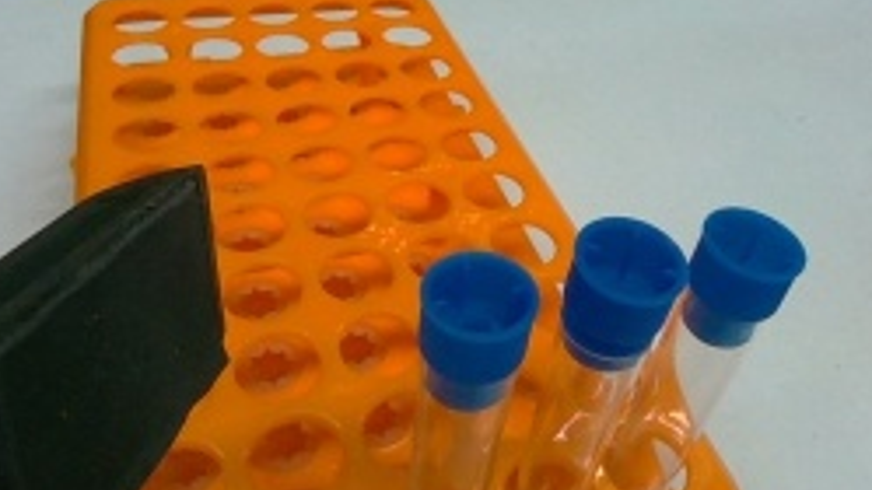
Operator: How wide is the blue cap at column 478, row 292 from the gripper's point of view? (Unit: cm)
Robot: roughly 1.4 centimeters
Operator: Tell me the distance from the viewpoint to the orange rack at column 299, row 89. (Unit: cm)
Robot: roughly 25.6 centimeters
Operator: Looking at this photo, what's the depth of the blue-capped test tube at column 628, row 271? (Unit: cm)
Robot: roughly 11.0 centimeters
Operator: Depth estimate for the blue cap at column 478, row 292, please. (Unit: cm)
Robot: roughly 10.6 centimeters
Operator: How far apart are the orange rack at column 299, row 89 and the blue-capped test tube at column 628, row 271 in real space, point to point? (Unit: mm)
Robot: roughly 176 millimeters
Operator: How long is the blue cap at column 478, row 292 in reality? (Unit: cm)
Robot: roughly 2.2 centimeters
